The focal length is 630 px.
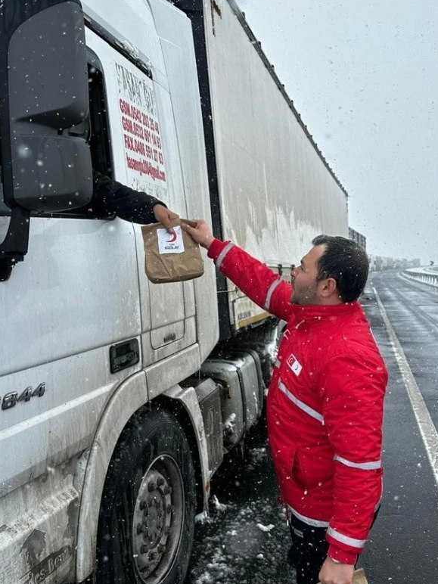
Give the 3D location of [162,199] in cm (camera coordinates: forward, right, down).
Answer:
(322, -29, -47)

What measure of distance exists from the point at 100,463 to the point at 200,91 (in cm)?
273

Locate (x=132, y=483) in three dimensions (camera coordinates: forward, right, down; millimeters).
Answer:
(2640, -369, 810)

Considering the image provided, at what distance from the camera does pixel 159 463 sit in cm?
304

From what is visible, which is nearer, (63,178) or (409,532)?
(63,178)

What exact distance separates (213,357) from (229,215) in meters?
1.26

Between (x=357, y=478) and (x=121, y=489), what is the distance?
1.02 m

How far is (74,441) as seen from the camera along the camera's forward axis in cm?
220

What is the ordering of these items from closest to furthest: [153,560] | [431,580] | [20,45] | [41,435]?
[20,45]
[41,435]
[153,560]
[431,580]

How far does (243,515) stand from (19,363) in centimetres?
297

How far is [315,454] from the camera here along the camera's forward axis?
7.49ft

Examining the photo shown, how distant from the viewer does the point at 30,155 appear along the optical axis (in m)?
1.63

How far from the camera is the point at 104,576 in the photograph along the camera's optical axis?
2.50 metres

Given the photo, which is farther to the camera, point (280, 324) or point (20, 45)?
point (280, 324)

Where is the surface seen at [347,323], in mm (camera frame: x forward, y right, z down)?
(2291, 467, 114)

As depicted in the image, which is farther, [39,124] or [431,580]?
[431,580]

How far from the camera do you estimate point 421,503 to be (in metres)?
4.67

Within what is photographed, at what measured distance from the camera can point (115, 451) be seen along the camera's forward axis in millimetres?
2597

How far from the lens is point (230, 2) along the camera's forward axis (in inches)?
200

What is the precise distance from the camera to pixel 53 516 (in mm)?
2043

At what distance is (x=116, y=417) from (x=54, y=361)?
0.52 metres

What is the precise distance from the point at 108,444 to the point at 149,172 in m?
1.34

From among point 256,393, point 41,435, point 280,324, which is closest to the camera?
point 41,435
